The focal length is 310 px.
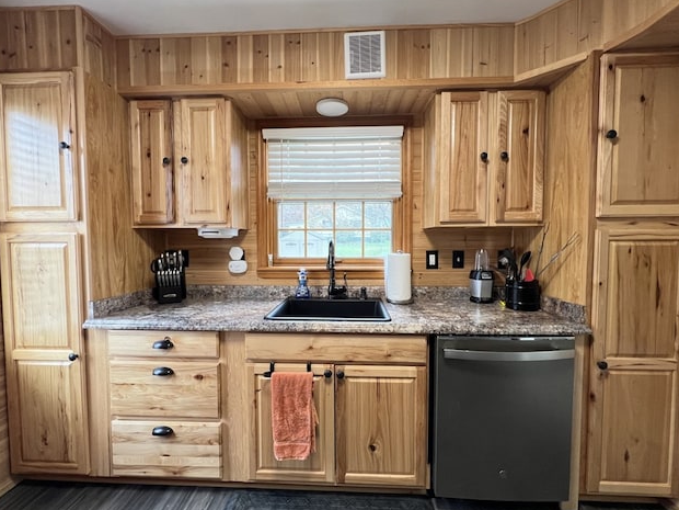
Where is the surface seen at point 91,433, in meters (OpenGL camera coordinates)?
(-1.32, -0.95, -1.65)

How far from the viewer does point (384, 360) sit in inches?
60.2

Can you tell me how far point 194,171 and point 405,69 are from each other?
1.34 m

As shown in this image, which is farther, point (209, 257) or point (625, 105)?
point (209, 257)

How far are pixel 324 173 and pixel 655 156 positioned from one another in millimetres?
1733

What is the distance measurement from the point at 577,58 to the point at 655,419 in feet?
5.78

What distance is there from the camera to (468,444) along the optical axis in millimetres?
1498

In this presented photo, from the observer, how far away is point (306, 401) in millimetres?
1531

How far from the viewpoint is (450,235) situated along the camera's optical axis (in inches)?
83.8

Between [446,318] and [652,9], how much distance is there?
61.0 inches

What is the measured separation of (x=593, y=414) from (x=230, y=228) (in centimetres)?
217

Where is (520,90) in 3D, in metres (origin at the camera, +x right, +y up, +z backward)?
(1.00, 0.91, -1.71)

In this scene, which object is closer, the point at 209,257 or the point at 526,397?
the point at 526,397

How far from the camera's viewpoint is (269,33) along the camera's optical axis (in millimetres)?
1715

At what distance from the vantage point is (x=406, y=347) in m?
1.52

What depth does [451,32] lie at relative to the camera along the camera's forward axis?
168 centimetres

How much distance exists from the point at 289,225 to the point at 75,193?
1211 millimetres

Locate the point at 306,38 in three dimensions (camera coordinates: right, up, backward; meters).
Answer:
(-0.19, 1.20, -1.71)

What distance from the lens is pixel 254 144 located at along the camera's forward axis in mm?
2162

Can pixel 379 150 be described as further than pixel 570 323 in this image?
Yes

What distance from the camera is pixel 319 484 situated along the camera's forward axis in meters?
1.62
